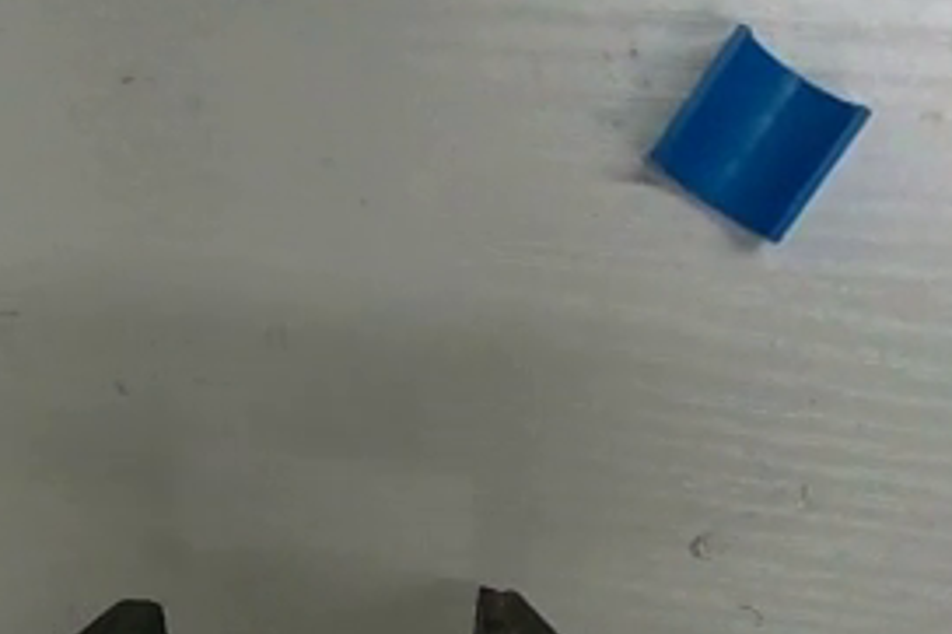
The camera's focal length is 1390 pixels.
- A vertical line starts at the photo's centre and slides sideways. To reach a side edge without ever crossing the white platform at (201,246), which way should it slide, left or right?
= right
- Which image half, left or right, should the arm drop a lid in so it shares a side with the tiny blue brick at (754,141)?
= right
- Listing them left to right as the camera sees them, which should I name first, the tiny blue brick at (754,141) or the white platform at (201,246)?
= the white platform
